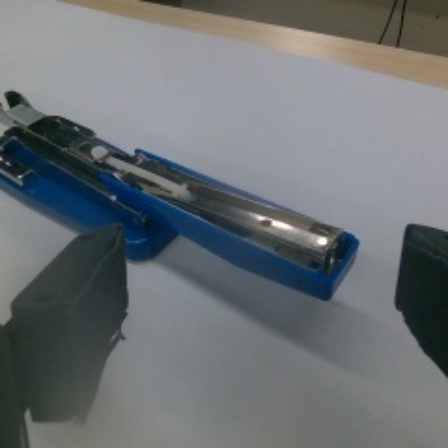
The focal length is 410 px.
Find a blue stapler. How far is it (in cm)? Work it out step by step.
Pixel: (96, 185)
Endpoints: (139, 258), (178, 165)
Span in the image = √((178 − 139)² + (258 − 165)²) = 101 px
True span ≈ 4.5 cm
Depth = focal length × true span ÷ span in the image = 410 × 4.5 ÷ 101 = 18.3 cm
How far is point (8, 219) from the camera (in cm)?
21.2
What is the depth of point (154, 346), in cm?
15.6
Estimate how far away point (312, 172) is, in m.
0.22
